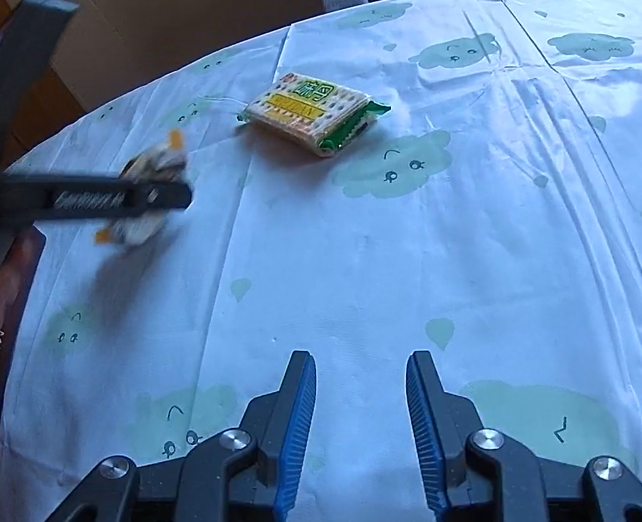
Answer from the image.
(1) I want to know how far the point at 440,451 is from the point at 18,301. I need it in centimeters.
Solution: approximately 34 cm
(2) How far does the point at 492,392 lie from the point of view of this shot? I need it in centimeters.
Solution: approximately 13 cm
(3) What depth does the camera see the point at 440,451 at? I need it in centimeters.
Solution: approximately 7 cm
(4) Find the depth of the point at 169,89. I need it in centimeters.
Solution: approximately 39 cm
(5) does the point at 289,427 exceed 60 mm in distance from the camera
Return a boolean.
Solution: true
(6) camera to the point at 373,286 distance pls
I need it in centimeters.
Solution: approximately 17 cm
